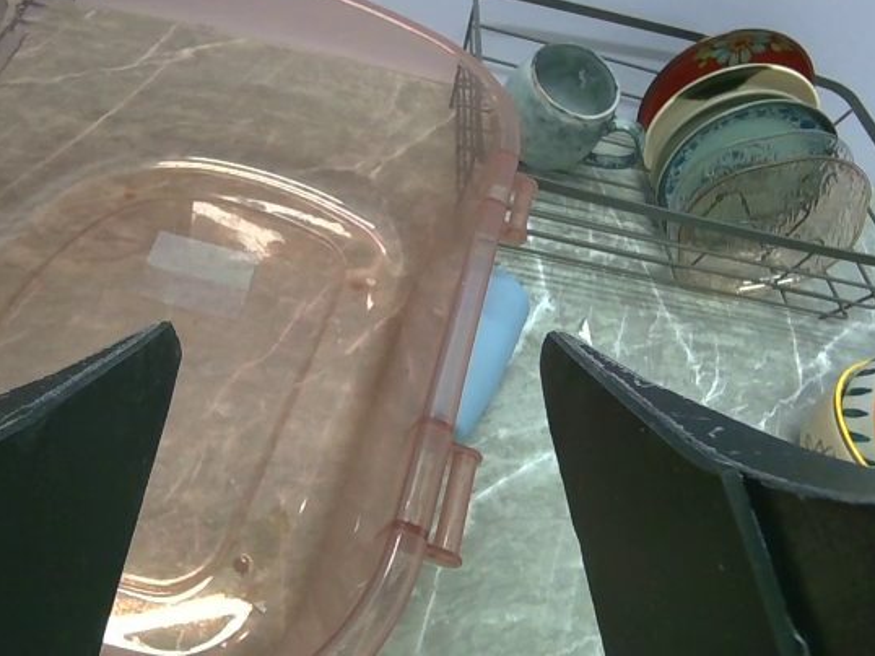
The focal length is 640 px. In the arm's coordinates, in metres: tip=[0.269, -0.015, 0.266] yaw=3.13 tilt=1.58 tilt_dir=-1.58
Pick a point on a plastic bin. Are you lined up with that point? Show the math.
Plastic bin: pixel (121, 139)
Where the gripper would land if lowered vertically: (252, 597)
Gap right in the picture ≈ -0.153 m
Gap up in the picture ≈ 0.323 m
Picture right, in the arm's axes = (cos(yaw), sin(yaw)) = (cos(3.13), sin(3.13)) = (-1.000, 0.012)
Picture up, in the arm's axes = (-sin(yaw), cos(yaw)) = (-0.012, -1.000)
Move = gap right × picture right + gap up × picture up = -0.153 × (-1.000, 0.012) + 0.323 × (-0.012, -1.000) = (0.149, -0.325) m
Goal = tip + move = (0.269, -0.015) + (0.149, -0.325) = (0.418, -0.340) m
Distance to move = √(0.149² + (-0.325)²) = 0.358 m
Lined up (within 0.02 m)? 0.358 ≥ 0.02, so no
